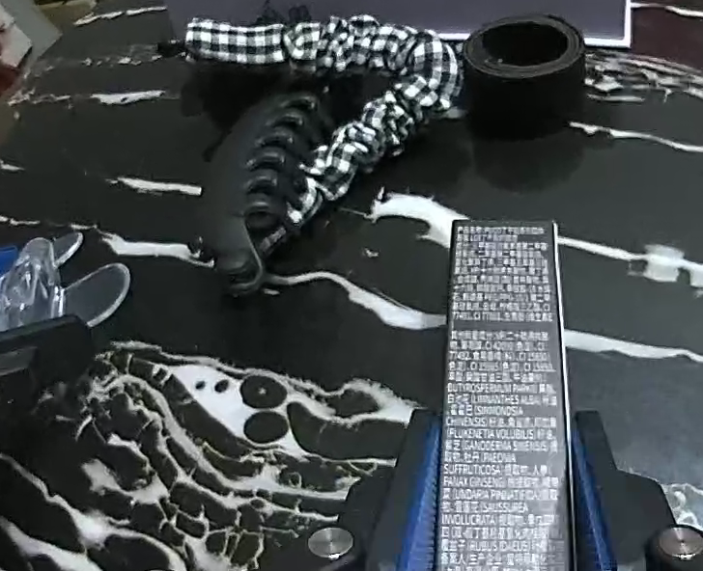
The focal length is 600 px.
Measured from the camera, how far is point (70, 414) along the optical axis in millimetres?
172

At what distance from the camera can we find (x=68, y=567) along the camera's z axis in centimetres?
14.1

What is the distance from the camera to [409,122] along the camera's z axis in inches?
7.17

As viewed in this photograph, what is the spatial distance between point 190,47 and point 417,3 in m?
0.102

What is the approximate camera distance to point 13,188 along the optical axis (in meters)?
0.268

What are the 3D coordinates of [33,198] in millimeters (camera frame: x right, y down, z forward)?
(-155, -39, 254)

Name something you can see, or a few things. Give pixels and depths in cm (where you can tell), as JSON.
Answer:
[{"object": "gingham scrunchie", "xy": [345, 67], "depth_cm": 18.6}, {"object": "long black printed box", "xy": [504, 308], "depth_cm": 12.6}, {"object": "black ring", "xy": [523, 76]}]

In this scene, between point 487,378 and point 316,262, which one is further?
point 316,262

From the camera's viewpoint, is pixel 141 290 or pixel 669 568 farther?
pixel 141 290

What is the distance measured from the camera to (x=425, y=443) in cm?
10.5

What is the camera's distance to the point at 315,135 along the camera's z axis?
0.620 feet

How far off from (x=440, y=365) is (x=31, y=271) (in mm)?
138

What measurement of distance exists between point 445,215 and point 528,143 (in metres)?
0.041

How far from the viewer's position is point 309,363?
159mm

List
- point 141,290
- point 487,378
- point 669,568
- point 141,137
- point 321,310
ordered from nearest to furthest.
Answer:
point 669,568 < point 487,378 < point 321,310 < point 141,290 < point 141,137

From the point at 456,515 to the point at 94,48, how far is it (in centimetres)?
36.9

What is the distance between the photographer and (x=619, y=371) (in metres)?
0.132

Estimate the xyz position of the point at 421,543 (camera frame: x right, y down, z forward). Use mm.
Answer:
(9, 40, 86)
